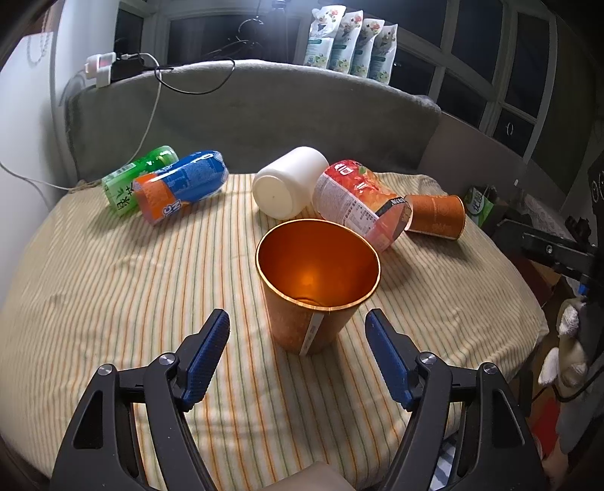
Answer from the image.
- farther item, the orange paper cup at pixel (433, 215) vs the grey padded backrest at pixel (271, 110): The grey padded backrest.
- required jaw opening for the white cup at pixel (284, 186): 7 cm.
